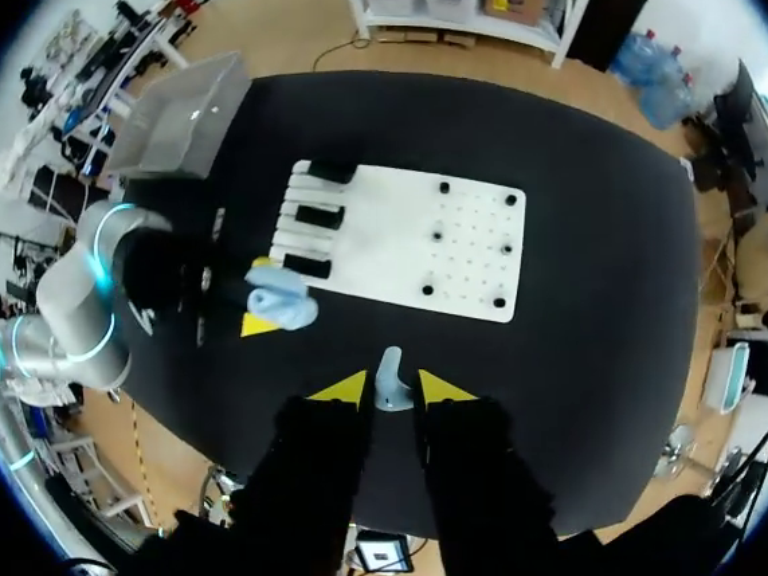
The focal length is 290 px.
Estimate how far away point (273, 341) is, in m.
0.323
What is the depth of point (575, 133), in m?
0.319
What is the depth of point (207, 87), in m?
0.384
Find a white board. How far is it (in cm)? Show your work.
Position in the image: (411, 239)
Opposite edges: (388, 303), (412, 171)
Size in the image = √((412 - 388)² + (303 - 171)²) = 134 px
Real size ≈ 15.7 cm
Distance = focal length · real size / size in the image = 290 · 15.7 / 134 = 34.0 cm
